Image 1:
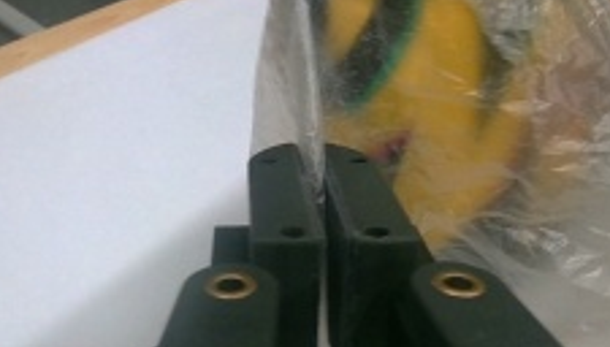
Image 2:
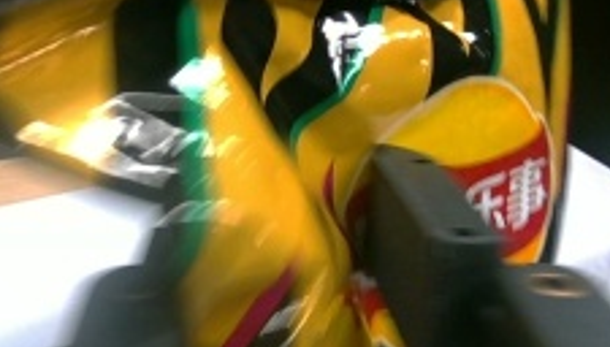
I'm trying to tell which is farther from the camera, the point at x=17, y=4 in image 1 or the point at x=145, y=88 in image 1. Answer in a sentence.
The point at x=17, y=4 in image 1 is the more distant one.
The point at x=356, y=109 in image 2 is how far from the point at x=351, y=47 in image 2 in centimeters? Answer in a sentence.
It's about 1.1 cm.
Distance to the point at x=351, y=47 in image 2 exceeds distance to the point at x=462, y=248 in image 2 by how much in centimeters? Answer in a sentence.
The point at x=351, y=47 in image 2 is farther by 2.8 cm.
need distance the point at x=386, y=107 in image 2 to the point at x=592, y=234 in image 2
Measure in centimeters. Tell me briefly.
About 45.4 cm apart.
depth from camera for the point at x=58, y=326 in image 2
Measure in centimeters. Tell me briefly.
Roughly 25.7 cm.
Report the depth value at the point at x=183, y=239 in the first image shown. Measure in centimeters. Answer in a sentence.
It's roughly 30.5 cm from the lens.
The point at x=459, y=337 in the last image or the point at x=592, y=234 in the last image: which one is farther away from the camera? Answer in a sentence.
The point at x=592, y=234 in the last image is the more distant one.
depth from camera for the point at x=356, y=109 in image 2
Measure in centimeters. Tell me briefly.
11.1 cm.
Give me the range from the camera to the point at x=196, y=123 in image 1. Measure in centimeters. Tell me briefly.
Somewhere near 38.2 cm.
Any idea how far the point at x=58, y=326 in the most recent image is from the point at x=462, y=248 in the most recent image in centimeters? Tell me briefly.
22.9 cm
